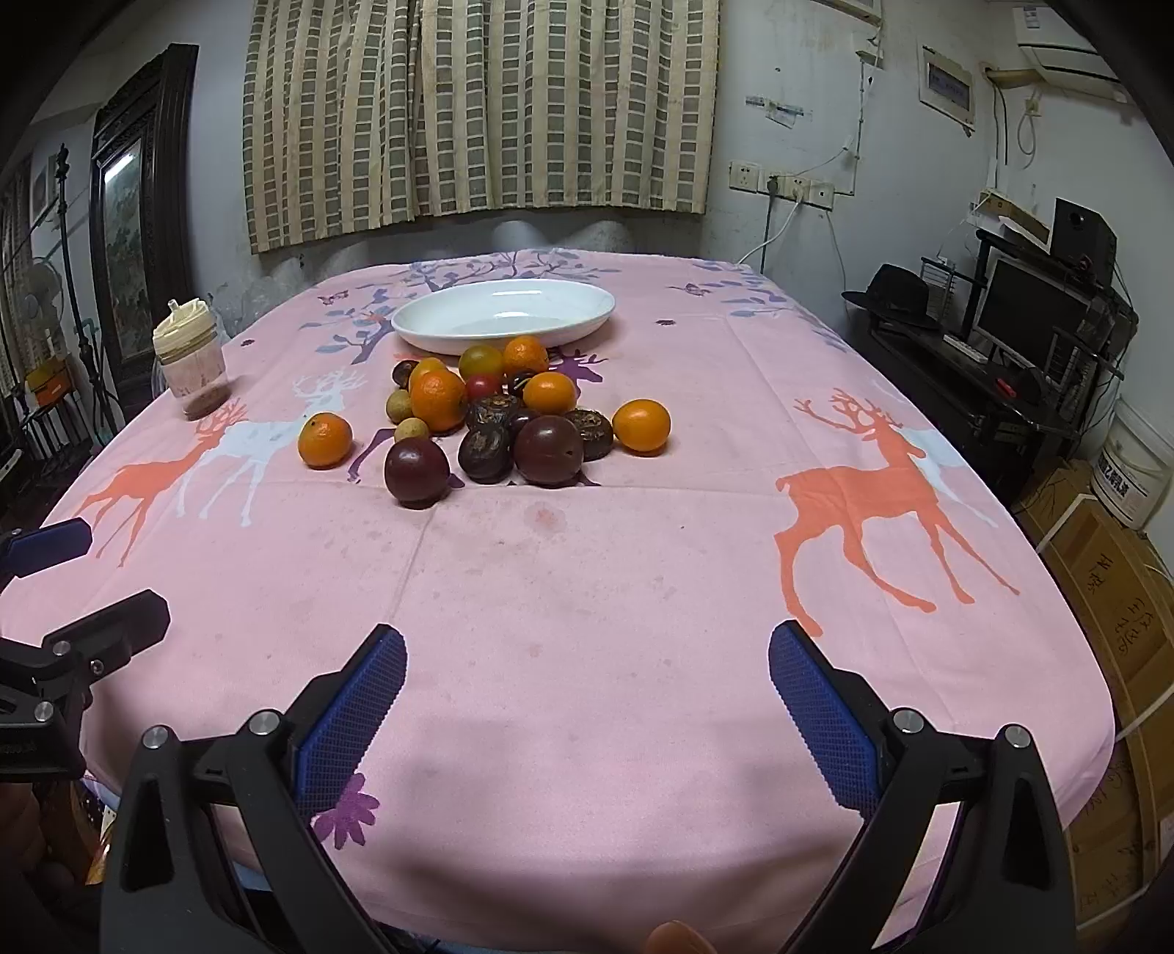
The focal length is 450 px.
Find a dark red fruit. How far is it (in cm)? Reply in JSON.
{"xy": [548, 448], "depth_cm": 25.6}
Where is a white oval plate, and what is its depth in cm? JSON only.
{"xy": [450, 319], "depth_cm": 51.5}
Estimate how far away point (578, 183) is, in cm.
100.8
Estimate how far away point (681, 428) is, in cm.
32.7
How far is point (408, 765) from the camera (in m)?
0.139
